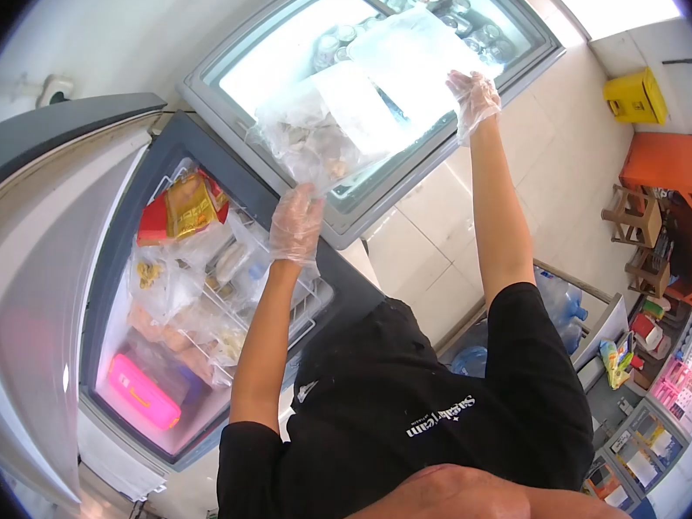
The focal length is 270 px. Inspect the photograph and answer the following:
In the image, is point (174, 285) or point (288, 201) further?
point (174, 285)

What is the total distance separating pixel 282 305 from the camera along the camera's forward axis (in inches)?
15.78

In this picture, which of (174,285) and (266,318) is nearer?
(266,318)

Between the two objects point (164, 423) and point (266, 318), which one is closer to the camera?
point (266, 318)

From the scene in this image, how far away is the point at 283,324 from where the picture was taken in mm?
398

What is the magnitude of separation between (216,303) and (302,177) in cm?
46.4

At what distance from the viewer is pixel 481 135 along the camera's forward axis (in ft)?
1.182

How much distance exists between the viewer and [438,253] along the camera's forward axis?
1.428 meters

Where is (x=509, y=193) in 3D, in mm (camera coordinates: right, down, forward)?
(235, -96, 328)

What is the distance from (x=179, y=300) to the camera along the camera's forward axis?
0.623 meters

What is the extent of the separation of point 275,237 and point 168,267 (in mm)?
358

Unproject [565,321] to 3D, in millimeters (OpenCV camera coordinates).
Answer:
(1134, 317, 1012)

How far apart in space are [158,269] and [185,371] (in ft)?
2.699

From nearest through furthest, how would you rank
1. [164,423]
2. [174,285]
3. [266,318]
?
1. [266,318]
2. [174,285]
3. [164,423]

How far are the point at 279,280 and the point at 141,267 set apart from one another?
0.493 m

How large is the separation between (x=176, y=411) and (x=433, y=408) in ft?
4.368

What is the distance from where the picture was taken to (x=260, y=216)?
575 millimetres

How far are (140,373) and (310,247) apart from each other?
49.67 inches

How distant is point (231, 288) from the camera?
2.640ft

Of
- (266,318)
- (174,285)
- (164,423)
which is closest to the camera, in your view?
(266,318)

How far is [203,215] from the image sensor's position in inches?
20.14

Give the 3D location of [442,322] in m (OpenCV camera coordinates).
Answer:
(0.579, 0.378, 1.504)

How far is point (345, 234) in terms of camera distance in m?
0.528
